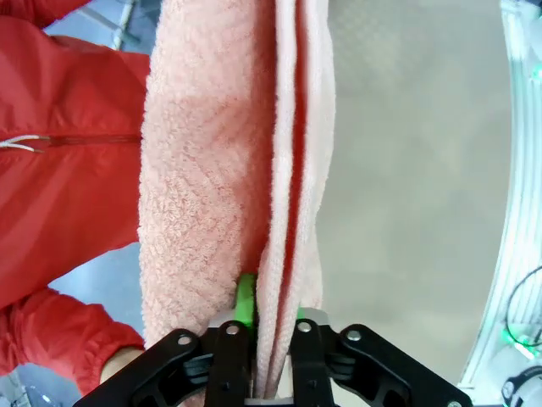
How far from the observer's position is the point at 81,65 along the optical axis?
0.34m

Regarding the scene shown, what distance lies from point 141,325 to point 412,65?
1.88 meters

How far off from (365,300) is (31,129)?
565mm

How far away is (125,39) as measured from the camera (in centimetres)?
157.8

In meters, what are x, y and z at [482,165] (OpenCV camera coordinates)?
(0.362, -0.073, 0.435)

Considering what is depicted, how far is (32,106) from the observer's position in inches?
11.03

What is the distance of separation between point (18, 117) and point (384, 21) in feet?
1.94

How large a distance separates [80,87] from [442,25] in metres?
0.61

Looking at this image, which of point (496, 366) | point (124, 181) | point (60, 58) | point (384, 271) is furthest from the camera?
point (496, 366)

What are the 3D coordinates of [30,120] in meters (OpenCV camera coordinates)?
(-0.292, -0.107, 0.283)

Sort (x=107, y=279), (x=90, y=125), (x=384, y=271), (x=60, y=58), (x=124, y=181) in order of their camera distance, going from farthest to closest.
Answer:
1. (x=107, y=279)
2. (x=384, y=271)
3. (x=124, y=181)
4. (x=90, y=125)
5. (x=60, y=58)

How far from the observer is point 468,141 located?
0.44 m

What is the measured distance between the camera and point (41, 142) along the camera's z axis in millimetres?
305

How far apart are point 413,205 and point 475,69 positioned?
0.28 metres

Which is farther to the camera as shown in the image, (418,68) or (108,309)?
(108,309)

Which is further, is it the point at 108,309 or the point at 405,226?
the point at 108,309

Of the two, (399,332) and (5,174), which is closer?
(5,174)

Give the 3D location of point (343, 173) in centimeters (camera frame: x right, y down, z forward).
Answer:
(12.1, -5.8, 49.8)

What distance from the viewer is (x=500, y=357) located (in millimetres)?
535

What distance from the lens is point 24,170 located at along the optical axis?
0.960ft

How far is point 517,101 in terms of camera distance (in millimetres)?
521

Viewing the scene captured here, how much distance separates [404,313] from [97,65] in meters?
0.64

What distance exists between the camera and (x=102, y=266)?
5.690 feet
